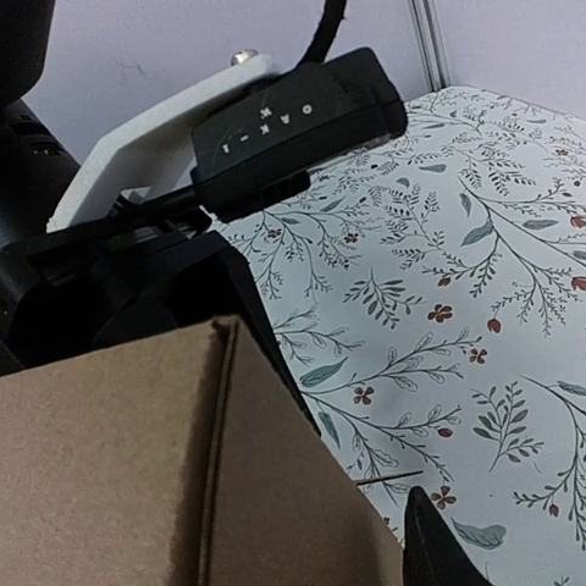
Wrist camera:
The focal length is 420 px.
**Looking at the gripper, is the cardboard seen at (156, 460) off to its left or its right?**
left

